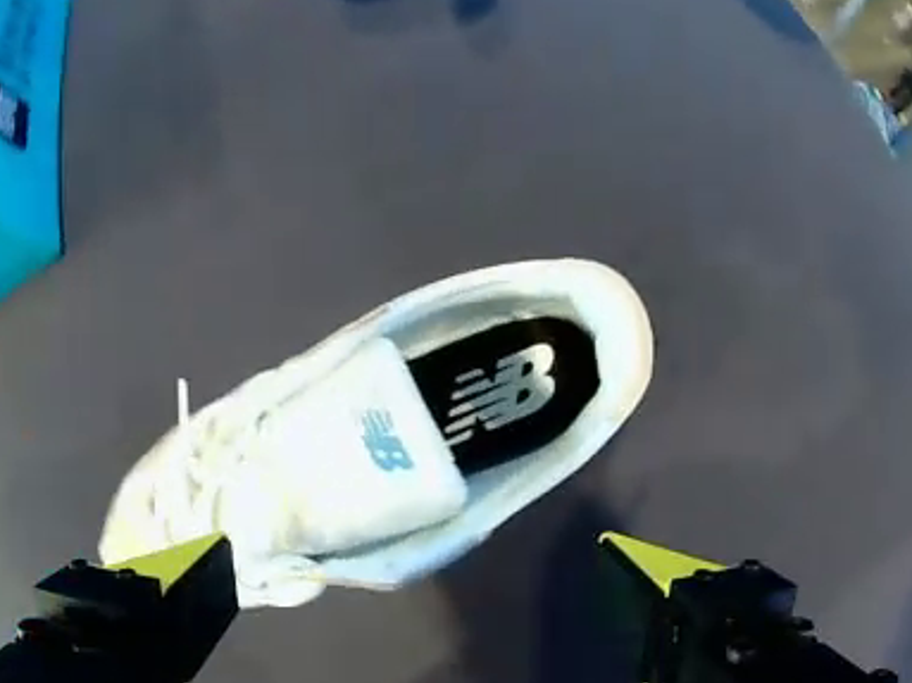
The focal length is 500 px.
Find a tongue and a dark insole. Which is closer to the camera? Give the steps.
Tongue: at (355, 472), depth ≈ 16.0 cm
Dark insole: at (503, 389), depth ≈ 21.7 cm
Compare the depths: 16.0 < 21.7
Closer to the camera: tongue
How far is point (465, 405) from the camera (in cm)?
22.0
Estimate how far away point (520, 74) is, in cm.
28.4
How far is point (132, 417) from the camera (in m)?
0.278
